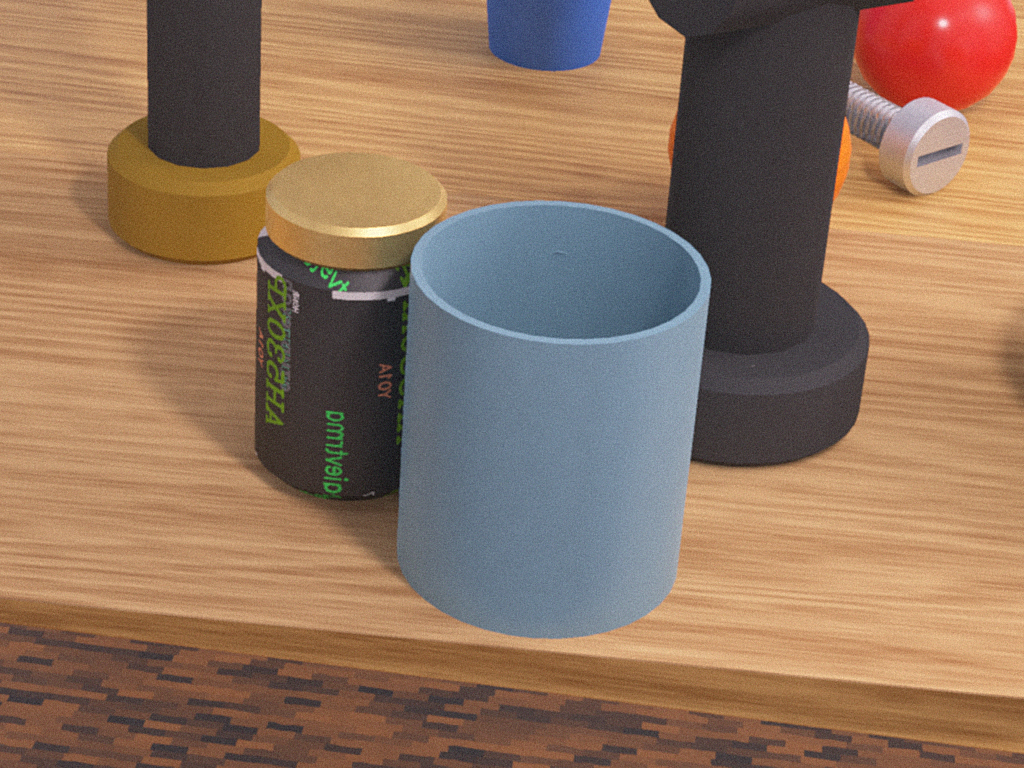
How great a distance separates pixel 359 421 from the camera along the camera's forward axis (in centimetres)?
81.6

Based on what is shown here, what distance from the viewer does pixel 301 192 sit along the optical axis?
803 millimetres

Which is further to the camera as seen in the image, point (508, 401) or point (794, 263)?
point (794, 263)

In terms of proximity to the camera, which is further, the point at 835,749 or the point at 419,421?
the point at 835,749

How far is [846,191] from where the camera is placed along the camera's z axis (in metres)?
1.060

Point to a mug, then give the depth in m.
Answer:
(547, 424), 0.741 m

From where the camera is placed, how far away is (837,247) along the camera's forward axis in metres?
1.015

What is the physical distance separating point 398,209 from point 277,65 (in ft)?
1.156

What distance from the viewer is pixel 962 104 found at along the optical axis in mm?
1113

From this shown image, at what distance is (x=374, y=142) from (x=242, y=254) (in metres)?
0.125

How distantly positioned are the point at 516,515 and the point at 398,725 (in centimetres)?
118.2

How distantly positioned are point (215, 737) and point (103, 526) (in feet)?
3.609

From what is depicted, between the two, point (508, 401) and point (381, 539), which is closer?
point (508, 401)

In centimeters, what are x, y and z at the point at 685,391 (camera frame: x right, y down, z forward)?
(5.1, 0.2, 76.1)

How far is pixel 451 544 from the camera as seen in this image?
0.775 m

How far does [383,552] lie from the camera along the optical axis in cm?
81.4

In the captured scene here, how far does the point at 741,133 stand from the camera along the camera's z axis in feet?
2.710

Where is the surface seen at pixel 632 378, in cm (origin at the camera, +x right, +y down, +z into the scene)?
(3.5, -0.2, 73.9)
